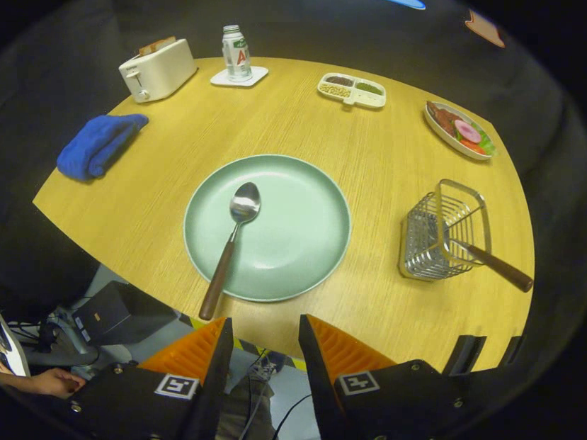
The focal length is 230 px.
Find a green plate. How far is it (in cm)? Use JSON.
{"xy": [294, 240], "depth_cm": 28.7}
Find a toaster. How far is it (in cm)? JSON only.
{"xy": [156, 72], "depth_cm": 38.9}
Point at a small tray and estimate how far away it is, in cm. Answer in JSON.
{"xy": [350, 95], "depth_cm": 39.6}
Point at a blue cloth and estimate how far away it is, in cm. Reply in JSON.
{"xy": [89, 154], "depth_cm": 33.5}
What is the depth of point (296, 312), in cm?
25.0
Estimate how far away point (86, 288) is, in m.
1.073
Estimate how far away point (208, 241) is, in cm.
29.1
